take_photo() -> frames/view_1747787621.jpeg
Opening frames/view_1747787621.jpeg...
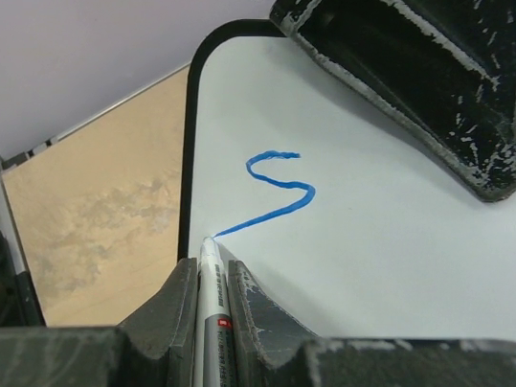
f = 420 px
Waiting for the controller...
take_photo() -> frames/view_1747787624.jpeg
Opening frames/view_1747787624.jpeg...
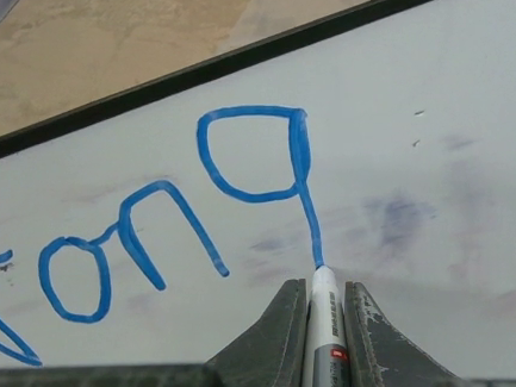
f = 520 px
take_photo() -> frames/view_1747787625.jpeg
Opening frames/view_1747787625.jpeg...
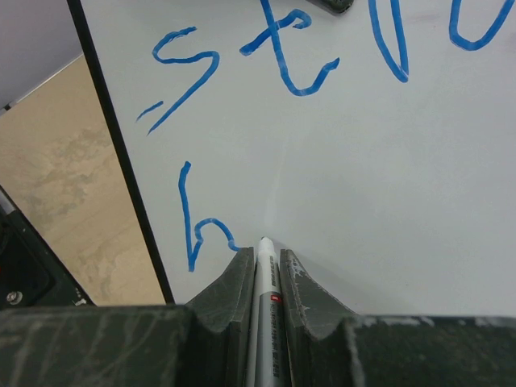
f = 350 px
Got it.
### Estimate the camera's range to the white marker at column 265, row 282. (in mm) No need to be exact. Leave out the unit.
114

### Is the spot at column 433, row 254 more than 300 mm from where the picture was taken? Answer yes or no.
no

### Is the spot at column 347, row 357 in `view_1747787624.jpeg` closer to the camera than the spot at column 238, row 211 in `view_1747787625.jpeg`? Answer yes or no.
yes

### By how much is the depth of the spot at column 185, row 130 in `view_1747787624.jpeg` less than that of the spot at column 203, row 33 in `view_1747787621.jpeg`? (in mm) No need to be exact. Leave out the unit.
506

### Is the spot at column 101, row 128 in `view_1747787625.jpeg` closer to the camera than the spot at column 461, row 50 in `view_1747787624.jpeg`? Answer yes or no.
no

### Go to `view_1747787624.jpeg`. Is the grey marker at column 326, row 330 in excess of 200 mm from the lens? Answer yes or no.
no

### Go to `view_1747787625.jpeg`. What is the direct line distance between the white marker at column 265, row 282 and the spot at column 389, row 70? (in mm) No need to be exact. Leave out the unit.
99

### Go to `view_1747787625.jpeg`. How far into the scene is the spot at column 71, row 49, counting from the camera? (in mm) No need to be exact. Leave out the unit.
617

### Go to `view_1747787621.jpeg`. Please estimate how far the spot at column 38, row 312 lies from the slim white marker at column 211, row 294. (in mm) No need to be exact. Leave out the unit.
354

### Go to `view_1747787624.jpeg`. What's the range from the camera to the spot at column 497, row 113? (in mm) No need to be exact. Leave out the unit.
157

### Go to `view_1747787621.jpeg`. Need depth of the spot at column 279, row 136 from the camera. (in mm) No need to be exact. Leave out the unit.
157

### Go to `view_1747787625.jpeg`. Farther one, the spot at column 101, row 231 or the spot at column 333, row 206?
spot at column 101, row 231

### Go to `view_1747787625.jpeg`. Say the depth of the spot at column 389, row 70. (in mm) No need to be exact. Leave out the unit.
142

